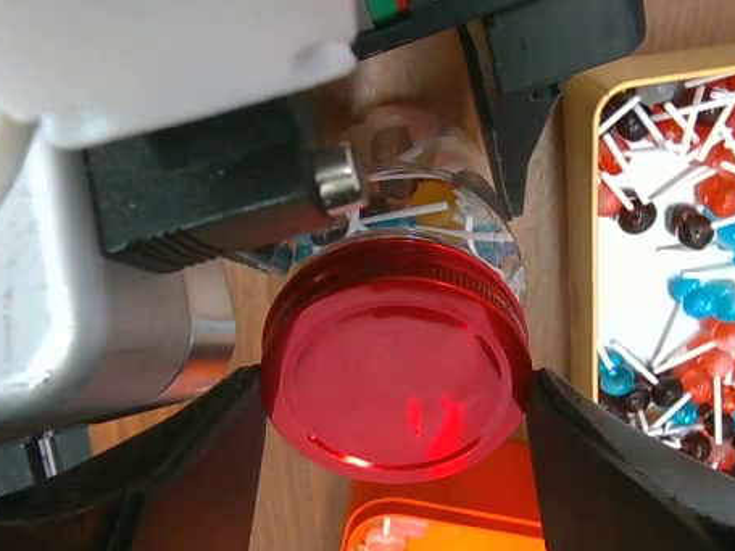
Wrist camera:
The spot at (x=539, y=397) from the spot at (x=137, y=459), distance in m? Answer: Around 0.079 m.
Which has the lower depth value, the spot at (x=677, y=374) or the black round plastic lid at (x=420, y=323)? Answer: There isn't a black round plastic lid in this view.
Where in the image do you see a red lid, and how far from the camera (in m)? Answer: (x=394, y=372), 0.136 m
